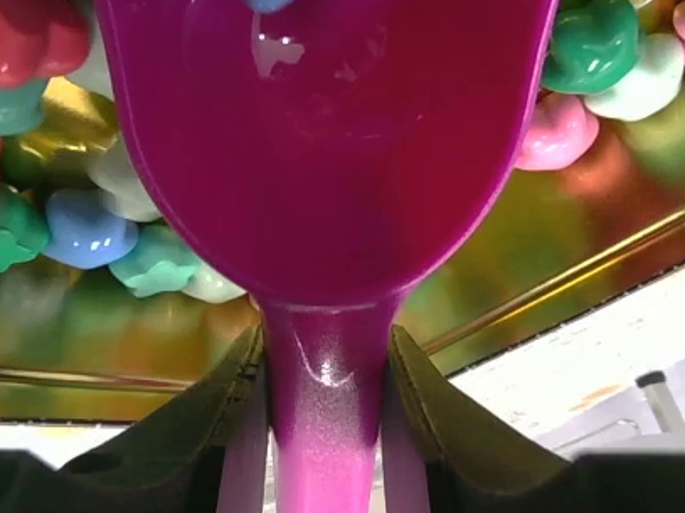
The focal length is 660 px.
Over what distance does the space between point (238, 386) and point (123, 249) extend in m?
0.063

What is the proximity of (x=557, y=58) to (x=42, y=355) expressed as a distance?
13.3cm

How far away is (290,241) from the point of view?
0.318ft

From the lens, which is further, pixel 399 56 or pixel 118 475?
pixel 399 56

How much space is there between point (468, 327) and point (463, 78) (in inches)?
3.36

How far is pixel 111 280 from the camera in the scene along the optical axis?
0.553 ft

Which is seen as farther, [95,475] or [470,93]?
[470,93]

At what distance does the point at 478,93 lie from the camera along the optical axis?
0.094 meters

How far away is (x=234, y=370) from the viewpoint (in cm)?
11.2

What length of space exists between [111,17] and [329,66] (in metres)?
0.029

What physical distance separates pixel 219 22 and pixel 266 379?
0.061 m

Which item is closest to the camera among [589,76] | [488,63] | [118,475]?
[118,475]

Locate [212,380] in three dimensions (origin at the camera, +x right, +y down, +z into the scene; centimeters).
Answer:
(-2.1, 2.0, 10.7)

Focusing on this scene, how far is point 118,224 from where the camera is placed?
0.147 m

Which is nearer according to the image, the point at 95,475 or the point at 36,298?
the point at 95,475

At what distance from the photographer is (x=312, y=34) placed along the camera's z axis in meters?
0.088

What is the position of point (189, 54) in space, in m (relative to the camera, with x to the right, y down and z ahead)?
(-0.020, -0.026, 0.086)

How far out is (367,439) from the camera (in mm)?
122

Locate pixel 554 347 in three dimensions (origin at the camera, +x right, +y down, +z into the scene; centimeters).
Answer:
(12.7, 5.4, 39.7)

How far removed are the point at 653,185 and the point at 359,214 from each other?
0.267 ft

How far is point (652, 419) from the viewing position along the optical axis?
549mm

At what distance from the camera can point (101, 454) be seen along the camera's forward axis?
0.250 ft

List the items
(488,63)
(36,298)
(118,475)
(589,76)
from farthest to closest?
(36,298) > (589,76) > (488,63) > (118,475)
